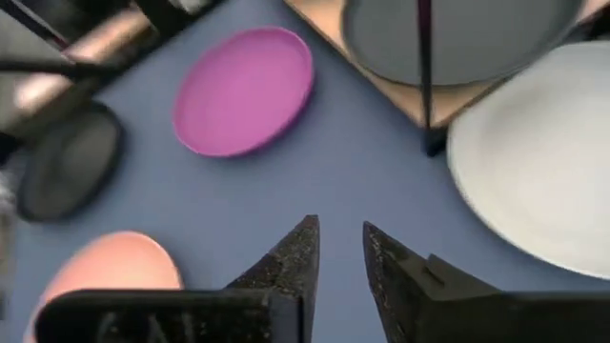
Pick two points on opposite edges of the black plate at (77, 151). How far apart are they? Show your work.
Real size ≈ 18.8 cm
Opposite edges: (20, 215), (117, 118)
Size in the image = √((117 - 20)² + (215 - 118)²) = 137 px
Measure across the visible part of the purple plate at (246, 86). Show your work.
Real size ≈ 19.1 cm
Opposite edges: (176, 132), (309, 55)
Size in the image = √((309 - 176)² + (132 - 55)²) = 154 px
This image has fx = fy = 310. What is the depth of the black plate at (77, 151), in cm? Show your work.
Depth = focal length · real size / size in the image = 310 · 18.8 / 137 = 42.5 cm
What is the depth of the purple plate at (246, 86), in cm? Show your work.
Depth = focal length · real size / size in the image = 310 · 19.1 / 154 = 38.4 cm
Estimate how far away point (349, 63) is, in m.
0.369
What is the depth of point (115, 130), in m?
0.443
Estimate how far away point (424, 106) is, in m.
0.225
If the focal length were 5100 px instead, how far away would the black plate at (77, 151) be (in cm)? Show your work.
Depth = focal length · real size / size in the image = 5100 · 18.8 / 137 = 699.9 cm
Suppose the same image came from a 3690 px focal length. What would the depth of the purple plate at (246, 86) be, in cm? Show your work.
Depth = focal length · real size / size in the image = 3690 · 19.1 / 154 = 457.7 cm
